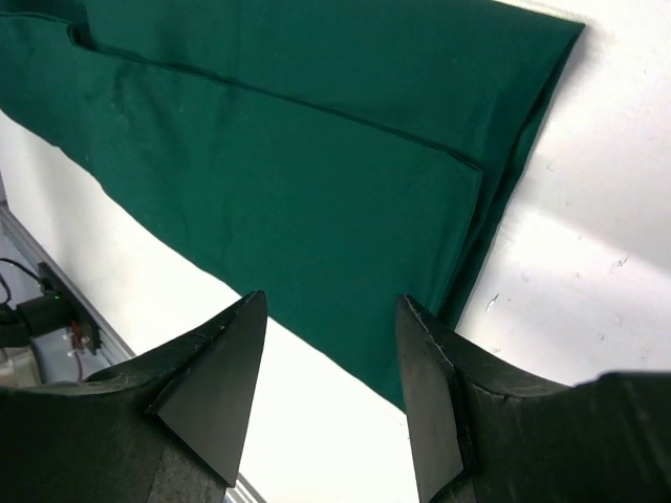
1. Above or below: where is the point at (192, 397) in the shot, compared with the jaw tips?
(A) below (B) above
A
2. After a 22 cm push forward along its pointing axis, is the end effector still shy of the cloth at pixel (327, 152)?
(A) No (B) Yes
A
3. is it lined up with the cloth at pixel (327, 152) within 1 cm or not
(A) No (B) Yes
A
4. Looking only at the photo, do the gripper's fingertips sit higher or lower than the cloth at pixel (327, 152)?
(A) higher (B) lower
B
